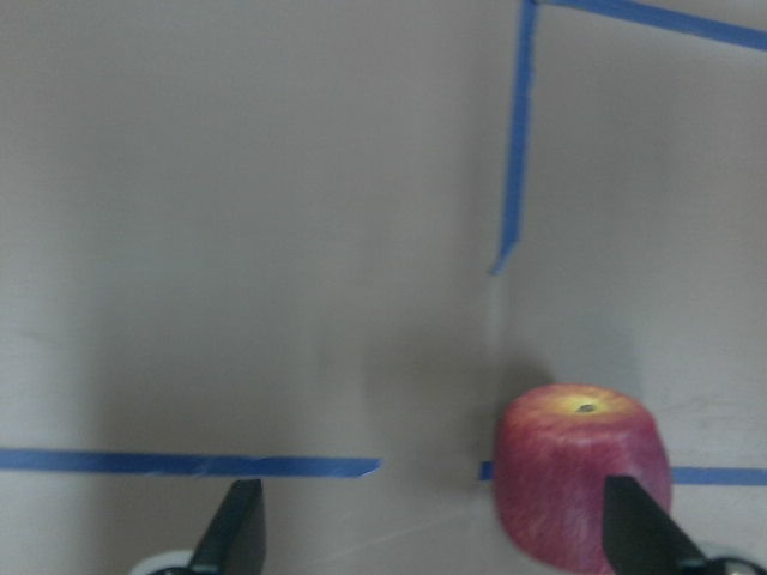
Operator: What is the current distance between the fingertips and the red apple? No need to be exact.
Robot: About 8 centimetres.
